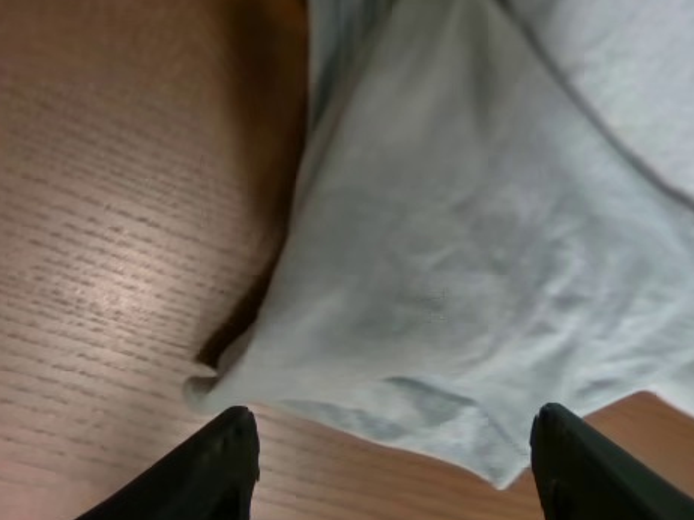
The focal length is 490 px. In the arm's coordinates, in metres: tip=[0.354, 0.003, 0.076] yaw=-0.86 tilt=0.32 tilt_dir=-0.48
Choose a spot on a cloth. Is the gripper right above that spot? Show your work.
Cloth: at (514, 277)
Going straight down, the gripper lands at: (321, 273)
Offset right in the picture ≈ 0.076 m
Offset up in the picture ≈ -0.008 m
Picture right, in the arm's axes = (cos(yaw), sin(yaw)) = (cos(-0.86), sin(-0.86)) = (0.652, -0.758)
Picture up, in the arm's axes = (-sin(yaw), cos(yaw)) = (0.758, 0.652)
Move = offset right × picture right + offset up × picture up = 0.076 × (0.652, -0.758) + (-0.008) × (0.758, 0.652) = (0.043, -0.063) m
Goal = tip + move = (0.354, 0.003) + (0.043, -0.063) = (0.397, -0.060) m
Distance to move = √(0.043² + (-0.063)²) = 0.076 m
Lined up (within 0.02 m)? 0.076 ≥ 0.02, so no
